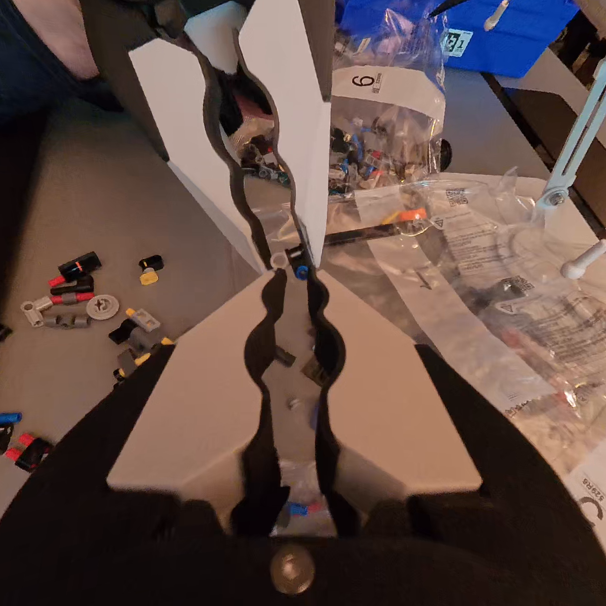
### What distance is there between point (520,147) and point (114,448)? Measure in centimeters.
About 52.3 cm.

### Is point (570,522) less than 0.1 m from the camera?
Yes.

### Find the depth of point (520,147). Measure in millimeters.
About 451 mm.

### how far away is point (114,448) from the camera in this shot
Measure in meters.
About 0.068 m.

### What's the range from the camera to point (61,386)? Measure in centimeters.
About 21.3 cm.

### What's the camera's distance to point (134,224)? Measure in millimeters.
About 283 mm.

